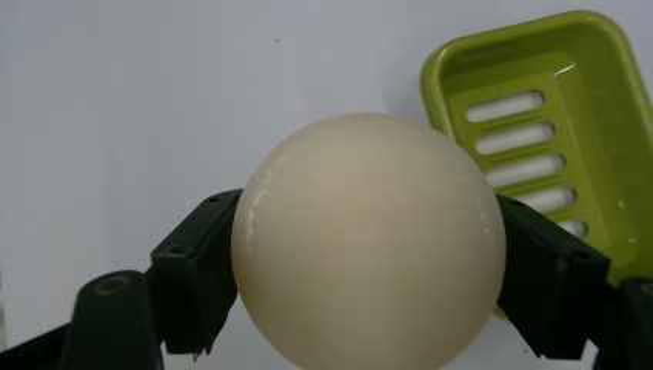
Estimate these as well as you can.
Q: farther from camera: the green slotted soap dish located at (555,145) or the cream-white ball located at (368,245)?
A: The green slotted soap dish
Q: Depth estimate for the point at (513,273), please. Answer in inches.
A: 3.0 inches
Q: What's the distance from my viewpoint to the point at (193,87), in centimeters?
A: 18.7 centimeters
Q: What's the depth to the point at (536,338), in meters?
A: 0.069 meters
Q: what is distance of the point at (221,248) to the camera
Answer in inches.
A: 3.0 inches
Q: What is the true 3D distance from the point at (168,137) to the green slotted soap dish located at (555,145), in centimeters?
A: 20.4 centimeters
